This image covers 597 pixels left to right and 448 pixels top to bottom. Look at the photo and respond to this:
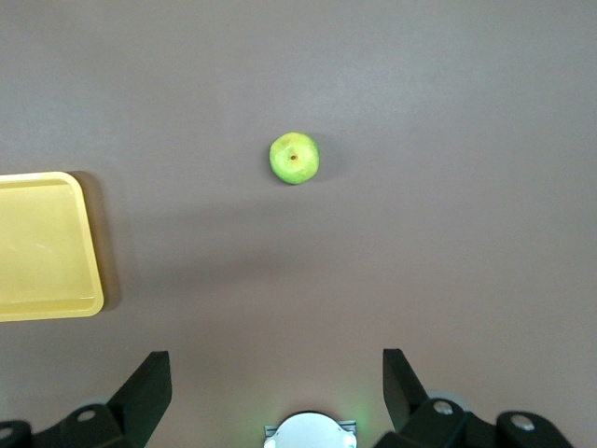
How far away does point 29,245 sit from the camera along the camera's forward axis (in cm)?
64.9

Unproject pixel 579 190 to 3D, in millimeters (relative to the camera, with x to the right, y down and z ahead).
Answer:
(476, -59, 609)

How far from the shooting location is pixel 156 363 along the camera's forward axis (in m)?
0.147

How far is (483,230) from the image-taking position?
2.064 feet

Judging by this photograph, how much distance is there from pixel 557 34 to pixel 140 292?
32.43 inches

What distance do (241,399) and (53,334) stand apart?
38.5 cm

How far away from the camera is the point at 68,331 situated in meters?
0.692

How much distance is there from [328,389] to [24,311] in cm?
59.1

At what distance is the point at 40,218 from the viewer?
2.089ft

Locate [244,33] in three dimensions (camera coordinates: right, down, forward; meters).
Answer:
(-0.088, -0.303, 0.566)

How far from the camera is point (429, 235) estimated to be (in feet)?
2.079

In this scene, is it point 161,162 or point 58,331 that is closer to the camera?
point 161,162

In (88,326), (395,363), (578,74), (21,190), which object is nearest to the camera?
(395,363)

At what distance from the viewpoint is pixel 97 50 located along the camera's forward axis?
576mm

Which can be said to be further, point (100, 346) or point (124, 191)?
point (100, 346)

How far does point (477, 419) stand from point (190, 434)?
30.97 inches

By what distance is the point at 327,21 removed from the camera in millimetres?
559
